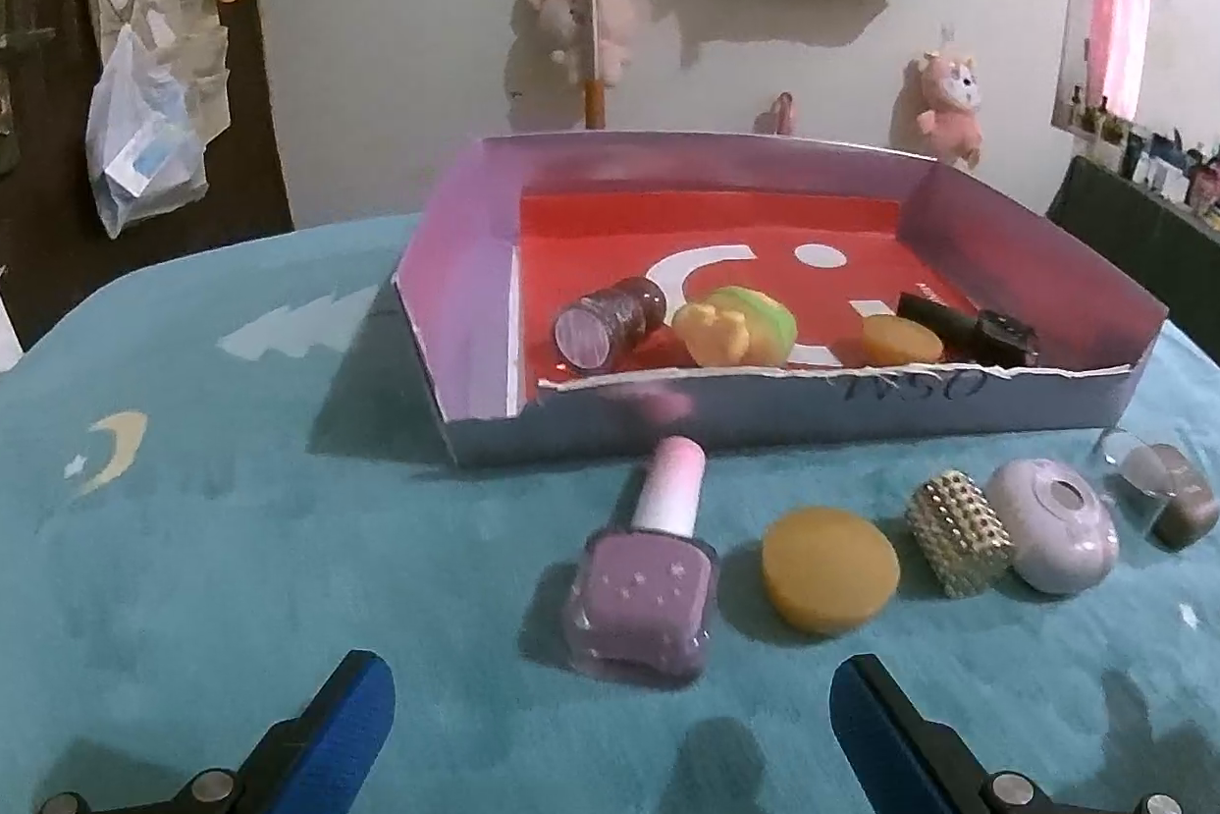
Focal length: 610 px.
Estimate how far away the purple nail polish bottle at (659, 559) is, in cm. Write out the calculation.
Real span ≈ 3.2 cm
Edges: (586, 548), (715, 568)
Span in the image = √((715 − 586)² + (568 − 548)²) = 131 px
Depth = focal length × real span ÷ span in the image = 610 × 3.2 ÷ 131 = 14.9 cm
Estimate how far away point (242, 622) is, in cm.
15.4
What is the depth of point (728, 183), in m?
0.34
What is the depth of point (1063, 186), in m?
1.03
